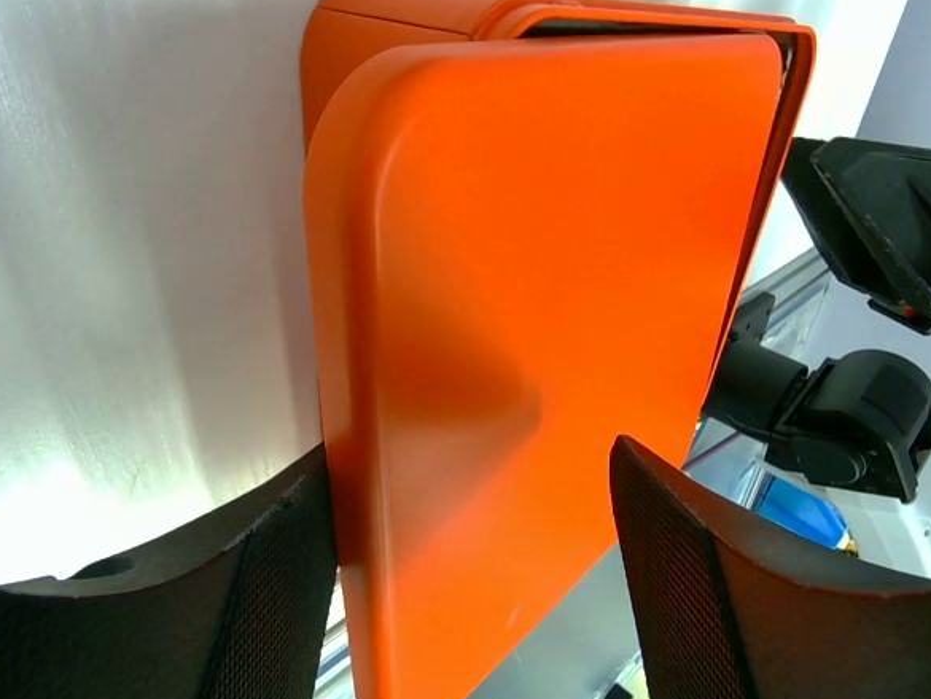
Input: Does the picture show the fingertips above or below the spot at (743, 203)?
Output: below
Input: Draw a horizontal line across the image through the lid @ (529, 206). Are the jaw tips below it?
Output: yes
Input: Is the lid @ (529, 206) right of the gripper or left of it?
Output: right
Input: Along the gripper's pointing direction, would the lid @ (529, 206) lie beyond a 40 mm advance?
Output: no
